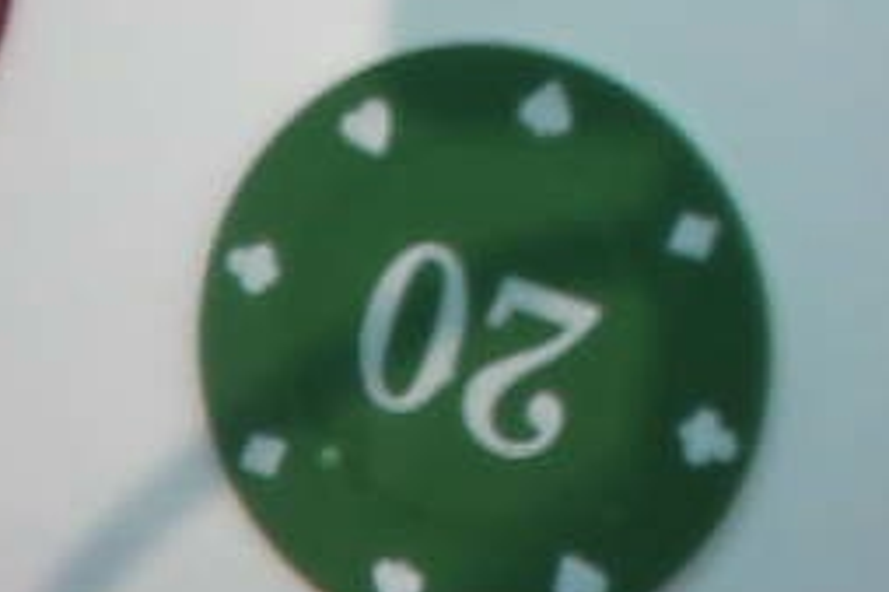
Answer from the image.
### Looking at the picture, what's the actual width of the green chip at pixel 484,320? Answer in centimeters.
3.8 cm

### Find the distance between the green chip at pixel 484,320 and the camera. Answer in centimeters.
10.3 cm

